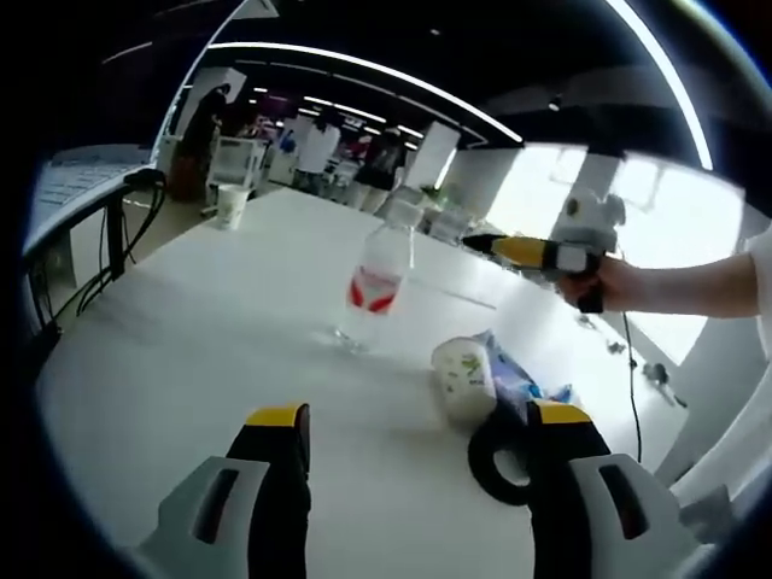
<question>In a depth visualization where nearer surfaces are drawn brighter, which would appear brighter, the white cup or the bottle near (x=381, y=270)?</question>
<answer>the bottle</answer>
<question>For the shortest reach from an image edge to the white cup, should the arm enter from the left or right edge?</question>
<answer>left</answer>
<question>Would the camera flash's light be stronger by the time it reached the white cup than at the bottle near (x=381, y=270)?</question>
<answer>no</answer>
<question>Would it be false to say the bottle near (x=381, y=270) is to the left of the white cup from the camera's view?</question>
<answer>yes</answer>
